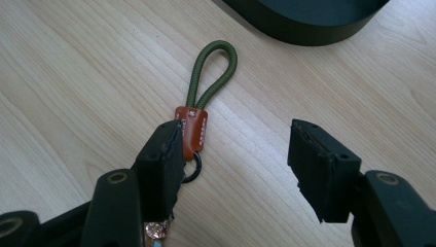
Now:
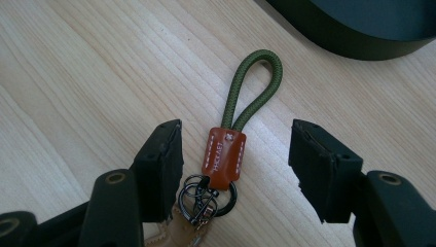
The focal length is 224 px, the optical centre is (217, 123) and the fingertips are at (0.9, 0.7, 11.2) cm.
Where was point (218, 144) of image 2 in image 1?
[183, 120]
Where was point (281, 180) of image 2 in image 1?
[240, 150]
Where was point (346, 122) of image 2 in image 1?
[295, 99]
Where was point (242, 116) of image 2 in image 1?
[203, 97]
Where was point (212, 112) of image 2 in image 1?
[179, 96]
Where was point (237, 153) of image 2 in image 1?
[199, 128]
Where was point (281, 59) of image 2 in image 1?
[236, 48]
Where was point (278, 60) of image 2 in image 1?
[232, 48]
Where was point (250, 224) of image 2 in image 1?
[215, 189]
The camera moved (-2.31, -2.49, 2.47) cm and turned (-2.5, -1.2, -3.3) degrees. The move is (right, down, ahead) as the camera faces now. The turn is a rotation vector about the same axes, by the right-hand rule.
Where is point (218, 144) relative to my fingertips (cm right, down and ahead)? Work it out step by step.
Match in image 1: (183, 120)
Lens distortion: small
Without the rotation = (183, 120) rotated by (2.5, 1.2, 3.3) degrees = (188, 108)
Disparity in y = 108 - 144 = -36 px
Pixels from centre = 108 - 123 = -15 px
Depth = (focal length * move down - pixels from centre * move ahead) / disparity = (224 * (-2.49) - (-15) * 2.47) / (-36) = (-557.76 - (-37.05)) / (-36) = -520.71 / (-36) = 14.5 cm
Right of the camera = (x - centre x) * depth / focal length = (218 - 217) * 14.5 / 224 = 0.1 cm
Down from the camera = (y - centre y) * depth / focal length = (144 - 123) * 14.5 / 224 = 1.4 cm
Offset = (right, down, depth) - fingertips = (0.1, 1.4, 14.5) - (0.9, 0.7, 11.2) = (-0.8, 0.7, 3.3) cm
If I closed now, would that point be between the fingertips? no
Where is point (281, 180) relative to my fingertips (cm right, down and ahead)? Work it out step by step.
Match in image 1: (240, 150)
Lens distortion: small
Without the rotation = (240, 150) rotated by (2.5, 1.2, 3.3) degrees = (243, 142)
Disparity in x = 243 - 281 = -38 px
Pixels from centre = 243 - 217 = 26 px
Depth = (focal length * move right - pixels from centre * move ahead) / disparity = (224 * (-2.31) - 26 * 2.47) / (-38) = (-517.44 - 64.22) / (-38) = -581.66 / (-38) = 15.3 cm
Right of the camera = (x - centre x) * depth / focal length = (281 - 217) * 15.3 / 224 = 4.4 cm
Down from the camera = (y - centre y) * depth / focal length = (180 - 123) * 15.3 / 224 = 3.9 cm
Offset = (right, down, depth) - fingertips = (4.4, 3.9, 15.3) - (0.9, 0.7, 11.2) = (3.5, 3.2, 4.1) cm
If I closed now, would that point be between the fingertips? no
